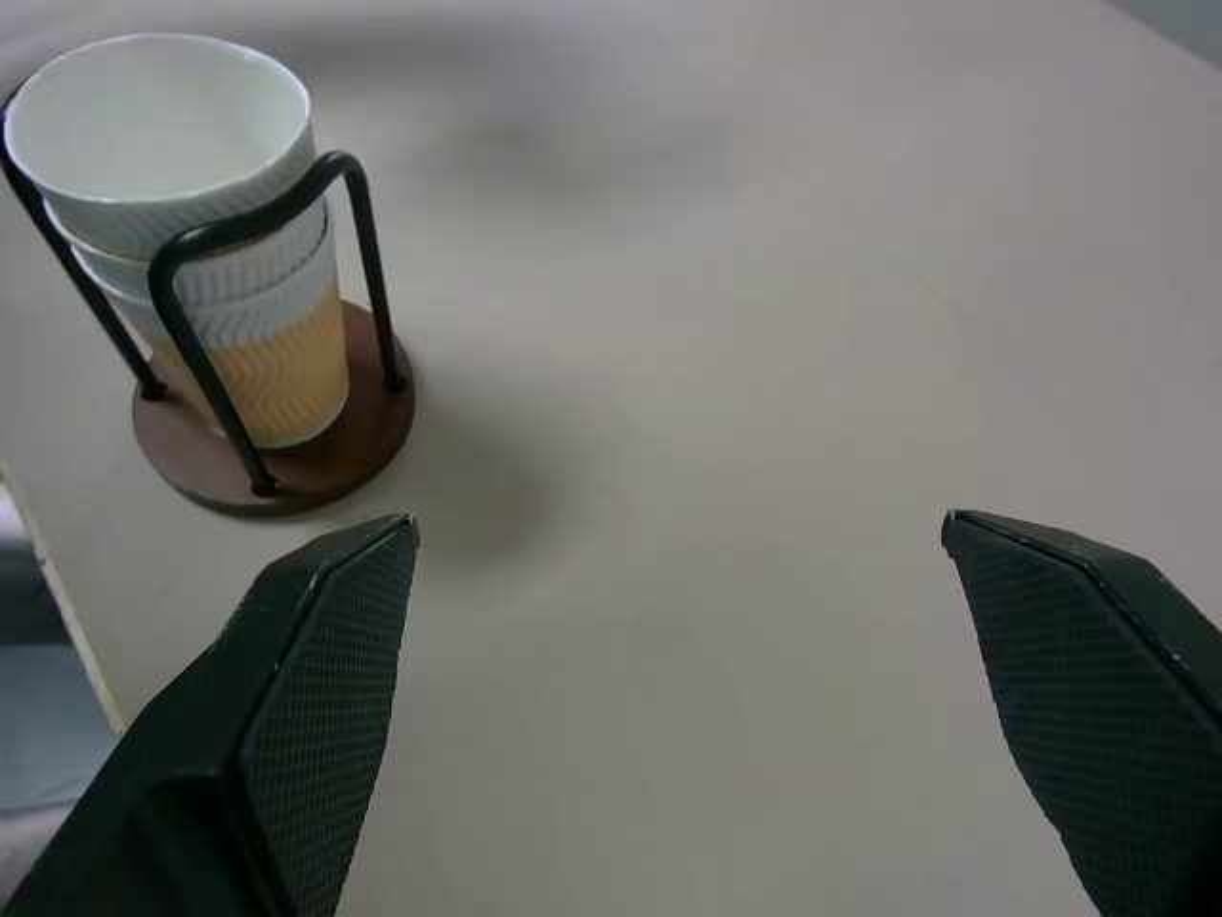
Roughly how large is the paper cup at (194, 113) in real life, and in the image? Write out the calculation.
Real span ≈ 7.0 cm
Endpoints: (39, 188), (287, 70)
Apparent span = √((287 - 39)² + (188 - 70)²) = 275 px
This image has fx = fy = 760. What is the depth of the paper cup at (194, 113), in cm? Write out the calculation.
Depth = focal length × real span / apparent span = 760 × 7.0 / 275 = 19.3 cm
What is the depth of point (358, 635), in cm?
8.0
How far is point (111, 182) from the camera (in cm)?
19.6
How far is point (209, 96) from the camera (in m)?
0.208
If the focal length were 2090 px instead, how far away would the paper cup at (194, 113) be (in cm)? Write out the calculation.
Depth = focal length × real span / apparent span = 2090 × 7.0 / 275 = 53.2 cm
